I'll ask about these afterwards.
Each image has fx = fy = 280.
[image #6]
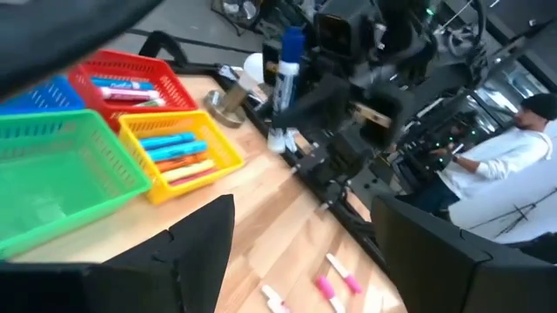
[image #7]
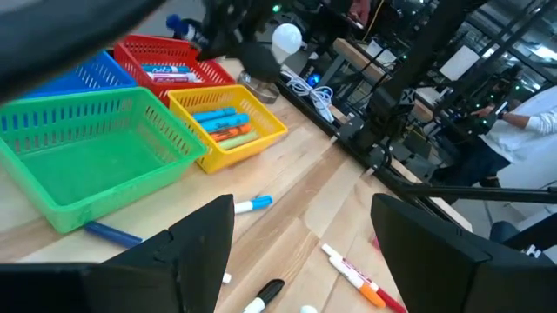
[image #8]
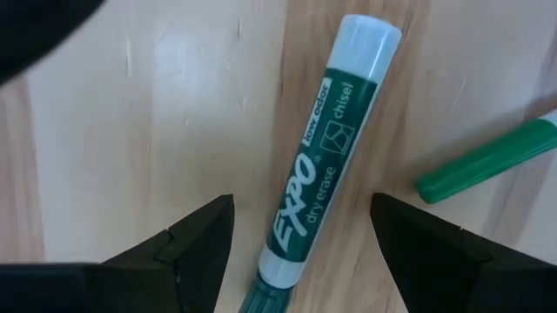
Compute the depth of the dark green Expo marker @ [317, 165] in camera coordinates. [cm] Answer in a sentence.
It's 8.6 centimetres away.
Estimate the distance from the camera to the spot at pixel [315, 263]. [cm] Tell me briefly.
11.6 centimetres.
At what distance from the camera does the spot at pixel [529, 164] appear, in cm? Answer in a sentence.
The depth is 10.4 centimetres.
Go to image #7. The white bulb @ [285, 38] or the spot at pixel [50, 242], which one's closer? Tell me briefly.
The spot at pixel [50, 242], by the look of it.
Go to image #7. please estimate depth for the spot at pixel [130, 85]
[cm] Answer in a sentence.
I'd say 32.1 centimetres.
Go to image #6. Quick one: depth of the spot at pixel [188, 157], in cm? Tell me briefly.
Looks like 41.9 centimetres.
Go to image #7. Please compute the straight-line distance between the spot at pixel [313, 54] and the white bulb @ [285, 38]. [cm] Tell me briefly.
roughly 378.7 centimetres
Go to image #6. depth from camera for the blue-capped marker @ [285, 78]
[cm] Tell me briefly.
Around 26.5 centimetres.
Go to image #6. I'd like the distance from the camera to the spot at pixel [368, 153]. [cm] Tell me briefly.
Around 57.8 centimetres.
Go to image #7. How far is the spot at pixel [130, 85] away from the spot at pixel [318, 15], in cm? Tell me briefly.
Roughly 413.7 centimetres.
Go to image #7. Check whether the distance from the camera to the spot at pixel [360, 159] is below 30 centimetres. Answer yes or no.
no
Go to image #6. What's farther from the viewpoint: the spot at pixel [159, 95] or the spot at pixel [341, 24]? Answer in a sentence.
The spot at pixel [159, 95] is further away.
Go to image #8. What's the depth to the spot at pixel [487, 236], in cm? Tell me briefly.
Looks like 11.2 centimetres.
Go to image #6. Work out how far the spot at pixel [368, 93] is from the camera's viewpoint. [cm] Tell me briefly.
About 27.2 centimetres.
